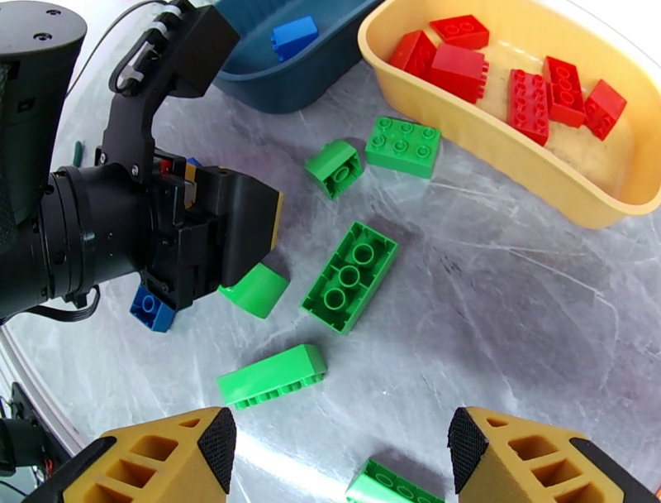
What is the distance between the camera and the red bricks at (529, 83)?
22.0 centimeters
Quick one: depth of the point at (312, 423)?
21.1 centimeters
Could you estimate how far the point at (354, 469) is from the camera?
19.7 centimeters
In this picture, how far from the camera is the point at (302, 337)?
22.8 centimeters
Depth estimate for the point at (616, 158), please.
20.6 centimeters
camera to the point at (381, 241) distance pls
21.8 centimeters
Between the point at (354, 469) and the red bricks at (529, 83), how far is it?
31.2 centimeters
What's the distance to the point at (609, 317) from the camera position?
18.6 centimeters
